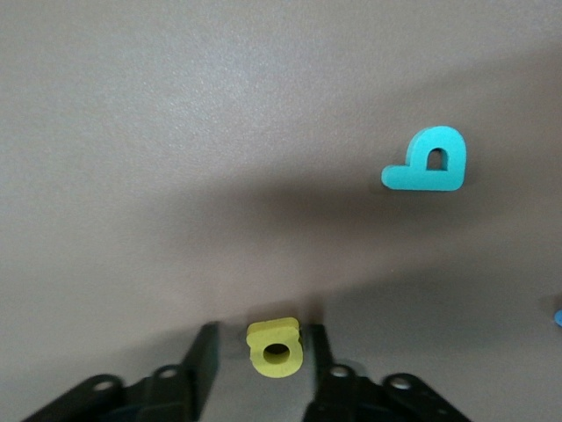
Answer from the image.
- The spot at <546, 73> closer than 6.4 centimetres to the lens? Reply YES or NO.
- NO.
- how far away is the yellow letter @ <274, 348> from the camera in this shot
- 16 centimetres.
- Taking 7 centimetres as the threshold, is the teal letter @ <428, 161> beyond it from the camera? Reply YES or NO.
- YES.
